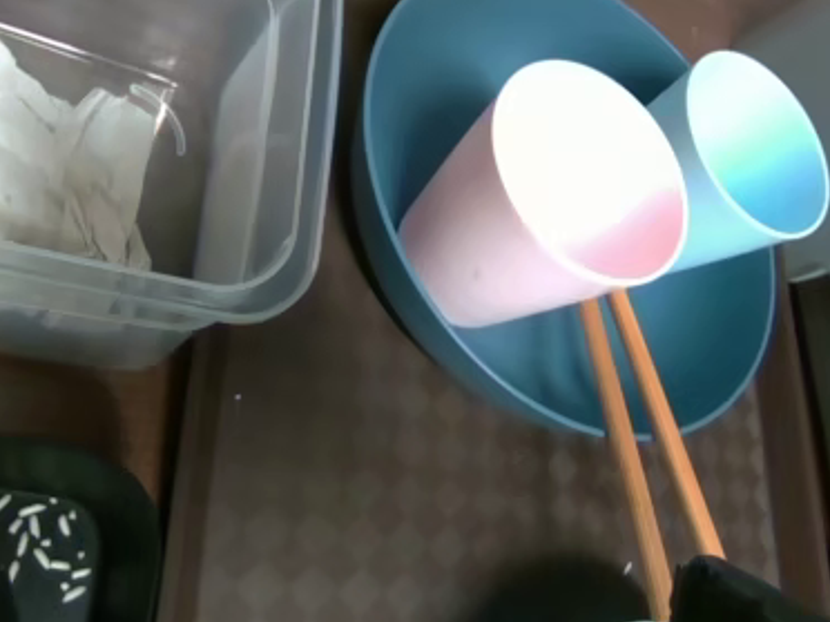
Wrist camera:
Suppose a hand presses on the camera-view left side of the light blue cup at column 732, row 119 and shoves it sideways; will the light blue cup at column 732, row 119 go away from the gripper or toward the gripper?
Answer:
away from the gripper
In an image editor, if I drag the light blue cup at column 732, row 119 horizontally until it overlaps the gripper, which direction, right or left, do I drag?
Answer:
left
